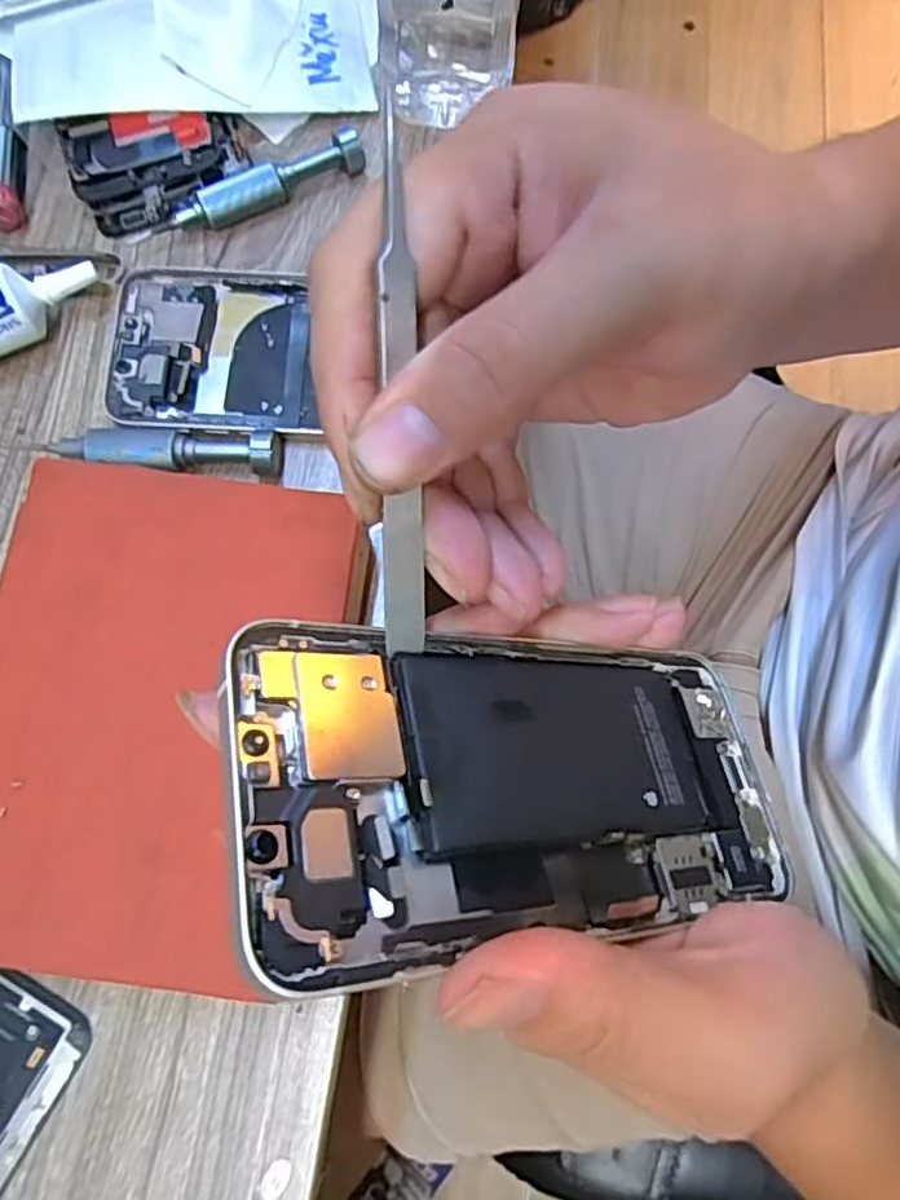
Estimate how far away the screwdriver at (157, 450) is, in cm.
29.7
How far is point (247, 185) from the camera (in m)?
0.32
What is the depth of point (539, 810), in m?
0.17
